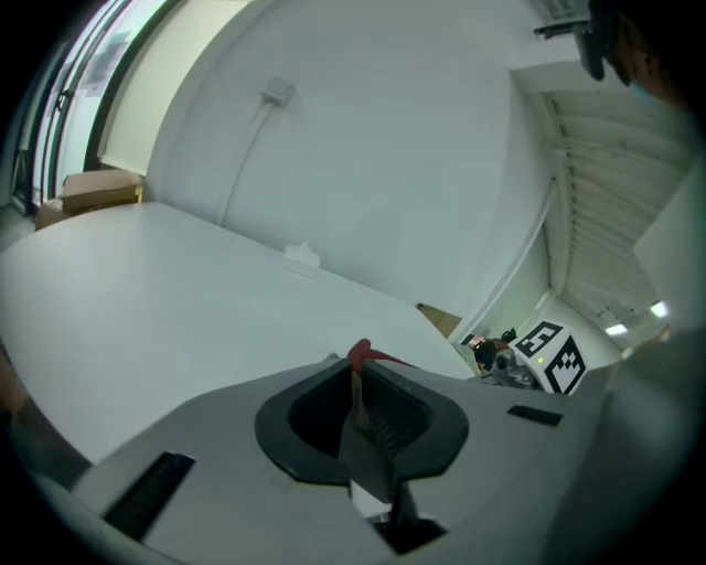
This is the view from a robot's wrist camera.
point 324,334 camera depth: 12 inches
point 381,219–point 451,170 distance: 16 inches
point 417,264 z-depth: 32 inches
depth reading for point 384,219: 25 inches
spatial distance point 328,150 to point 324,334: 22 inches
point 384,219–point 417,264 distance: 12 inches
